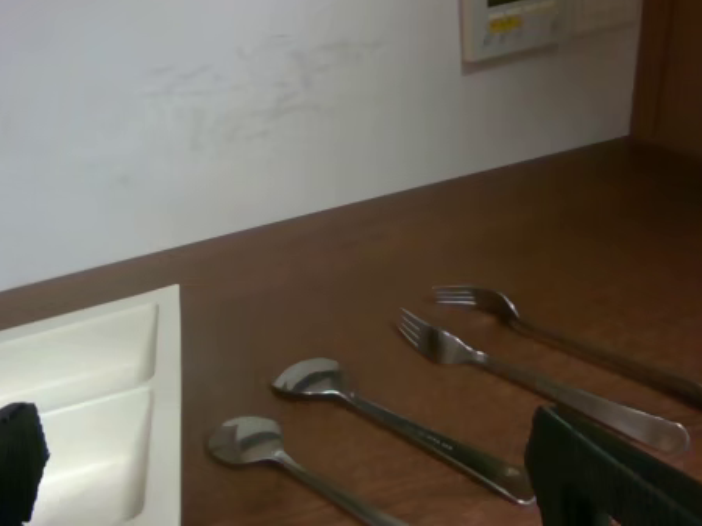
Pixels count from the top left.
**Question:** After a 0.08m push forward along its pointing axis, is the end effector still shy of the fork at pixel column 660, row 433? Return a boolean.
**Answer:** true

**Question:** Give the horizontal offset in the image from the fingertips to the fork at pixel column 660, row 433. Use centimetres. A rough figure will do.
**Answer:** 21cm right

